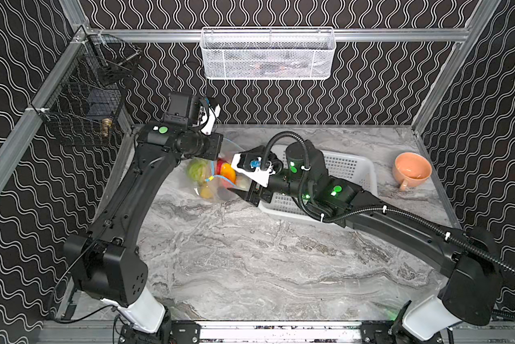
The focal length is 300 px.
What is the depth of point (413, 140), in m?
1.192
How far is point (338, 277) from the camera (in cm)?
86.1
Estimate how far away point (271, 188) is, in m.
0.649
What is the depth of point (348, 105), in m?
1.201
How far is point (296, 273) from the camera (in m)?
0.867
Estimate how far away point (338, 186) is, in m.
0.577
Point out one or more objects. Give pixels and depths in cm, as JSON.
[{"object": "orange ceramic cup", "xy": [409, 169], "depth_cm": 106.5}, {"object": "brass fitting in basket", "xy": [106, 122], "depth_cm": 82.9}]
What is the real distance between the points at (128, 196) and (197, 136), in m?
0.234
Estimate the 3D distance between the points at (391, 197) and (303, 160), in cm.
61.5
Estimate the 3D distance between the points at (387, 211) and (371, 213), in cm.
2.5
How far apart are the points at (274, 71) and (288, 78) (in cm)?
5.0
